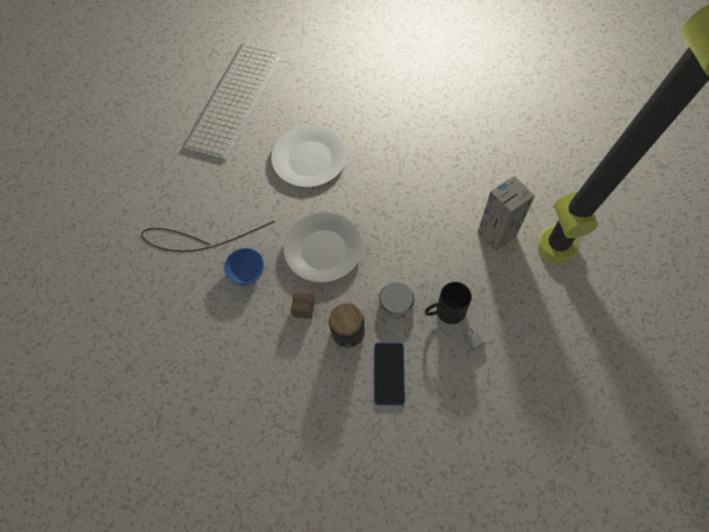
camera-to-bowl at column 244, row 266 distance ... 1.42 m
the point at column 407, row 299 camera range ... 1.33 m
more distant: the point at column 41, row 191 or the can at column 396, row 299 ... the point at column 41, row 191
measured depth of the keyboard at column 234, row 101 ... 1.64 m
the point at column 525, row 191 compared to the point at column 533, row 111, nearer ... the point at column 525, row 191
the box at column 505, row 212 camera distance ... 1.26 m
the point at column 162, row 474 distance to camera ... 1.21 m
